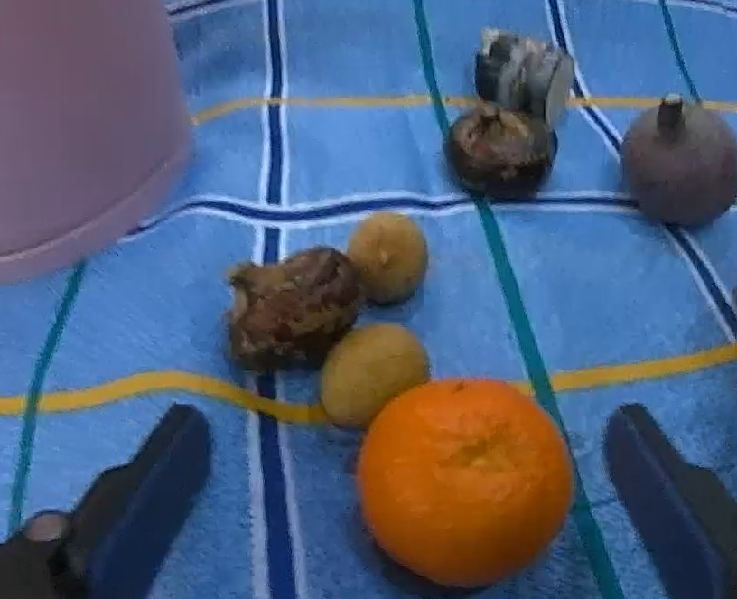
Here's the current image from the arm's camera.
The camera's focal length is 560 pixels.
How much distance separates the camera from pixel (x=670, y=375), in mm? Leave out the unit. 150
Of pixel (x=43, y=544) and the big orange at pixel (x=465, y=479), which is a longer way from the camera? big orange at pixel (x=465, y=479)
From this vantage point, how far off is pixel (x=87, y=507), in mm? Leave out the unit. 77
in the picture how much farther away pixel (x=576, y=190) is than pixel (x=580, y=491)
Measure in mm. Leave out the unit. 80
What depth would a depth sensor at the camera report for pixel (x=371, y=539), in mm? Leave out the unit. 122
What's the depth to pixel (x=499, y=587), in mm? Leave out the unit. 114
